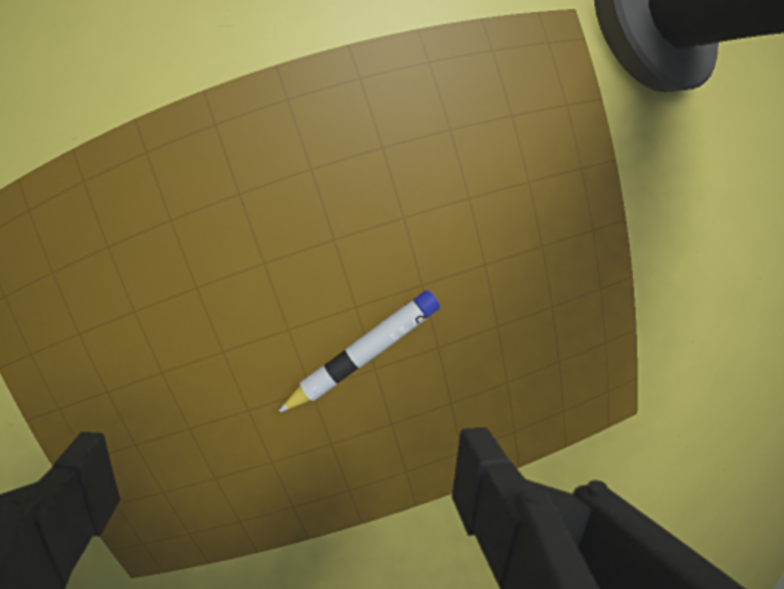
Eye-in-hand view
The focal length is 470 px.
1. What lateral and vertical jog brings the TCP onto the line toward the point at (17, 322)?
left: 15.3 centimeters, then up: 1.1 centimeters
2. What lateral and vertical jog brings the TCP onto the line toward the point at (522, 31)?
right: 11.6 centimeters, then up: 16.0 centimeters
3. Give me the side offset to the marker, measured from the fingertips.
right: 3.4 centimeters
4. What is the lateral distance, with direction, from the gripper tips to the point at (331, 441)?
right: 1.8 centimeters
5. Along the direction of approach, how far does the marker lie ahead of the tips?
11.2 centimeters
